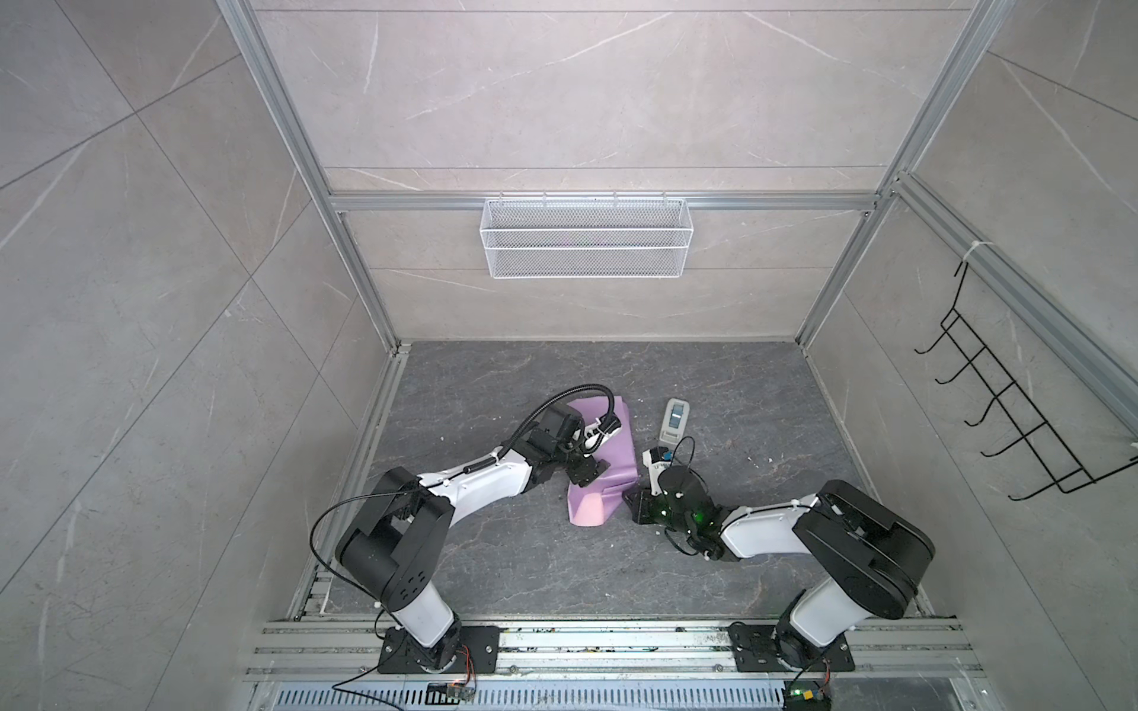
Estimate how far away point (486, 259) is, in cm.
91.7
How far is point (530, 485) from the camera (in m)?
0.663
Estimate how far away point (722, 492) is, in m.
0.947
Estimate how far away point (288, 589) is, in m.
0.857
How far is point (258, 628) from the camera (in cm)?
76.4
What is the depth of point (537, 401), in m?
1.101
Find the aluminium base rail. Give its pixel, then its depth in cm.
(542, 663), 74.1 cm
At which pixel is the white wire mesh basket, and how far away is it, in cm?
(652, 241), 90.3 cm
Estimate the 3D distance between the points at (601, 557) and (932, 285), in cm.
84.7
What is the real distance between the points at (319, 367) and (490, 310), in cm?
43.6
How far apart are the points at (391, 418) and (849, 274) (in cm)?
118.4
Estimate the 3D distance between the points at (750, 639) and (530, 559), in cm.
41.9
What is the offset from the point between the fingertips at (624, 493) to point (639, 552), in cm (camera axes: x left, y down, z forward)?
-2.4, 10.2, -5.6
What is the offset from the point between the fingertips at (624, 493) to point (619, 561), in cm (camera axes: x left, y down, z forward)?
1.6, 11.5, -6.7
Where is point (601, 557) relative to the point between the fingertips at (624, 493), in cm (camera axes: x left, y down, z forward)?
5.2, 10.9, -6.1
